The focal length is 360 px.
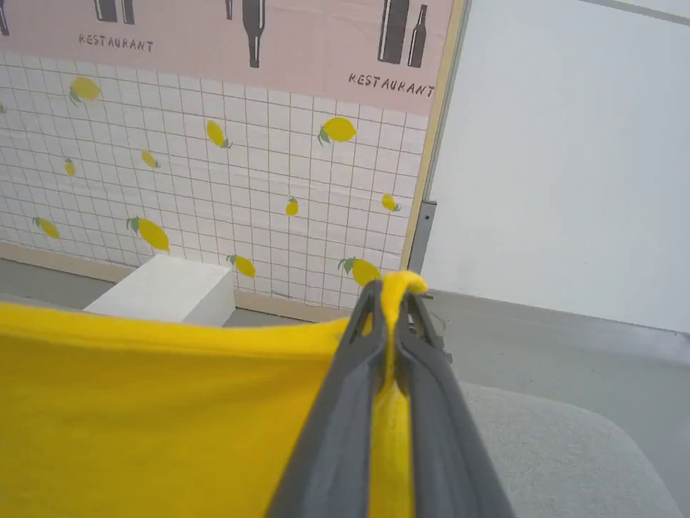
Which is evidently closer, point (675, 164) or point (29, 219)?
point (675, 164)

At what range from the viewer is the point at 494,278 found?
1073 millimetres

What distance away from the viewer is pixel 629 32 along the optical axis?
0.70m

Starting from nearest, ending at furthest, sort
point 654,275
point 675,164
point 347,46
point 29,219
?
point 347,46
point 675,164
point 654,275
point 29,219

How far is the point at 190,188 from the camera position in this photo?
3.037 ft

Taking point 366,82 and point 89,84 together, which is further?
point 89,84

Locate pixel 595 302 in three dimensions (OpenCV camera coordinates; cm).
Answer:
(78.6, 13.7, 104.2)

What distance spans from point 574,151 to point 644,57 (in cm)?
24.0

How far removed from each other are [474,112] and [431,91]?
8.37 inches

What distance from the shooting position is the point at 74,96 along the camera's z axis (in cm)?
86.1

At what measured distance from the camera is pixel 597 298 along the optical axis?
103.3cm

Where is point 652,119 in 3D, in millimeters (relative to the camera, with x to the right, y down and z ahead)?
(739, -338, 772)

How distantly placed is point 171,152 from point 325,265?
1.515 feet

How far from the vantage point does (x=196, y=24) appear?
732 millimetres

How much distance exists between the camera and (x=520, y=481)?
0.34 meters

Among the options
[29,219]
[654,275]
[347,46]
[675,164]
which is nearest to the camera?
[347,46]

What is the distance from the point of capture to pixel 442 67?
2.232ft

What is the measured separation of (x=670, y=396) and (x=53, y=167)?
1.82 m

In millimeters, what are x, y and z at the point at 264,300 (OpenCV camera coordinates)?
(-231, 121, 1059)

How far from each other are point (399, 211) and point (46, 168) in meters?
0.94

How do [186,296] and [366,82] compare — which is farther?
[186,296]

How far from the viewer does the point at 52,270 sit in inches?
46.31

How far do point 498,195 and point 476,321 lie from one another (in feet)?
1.37
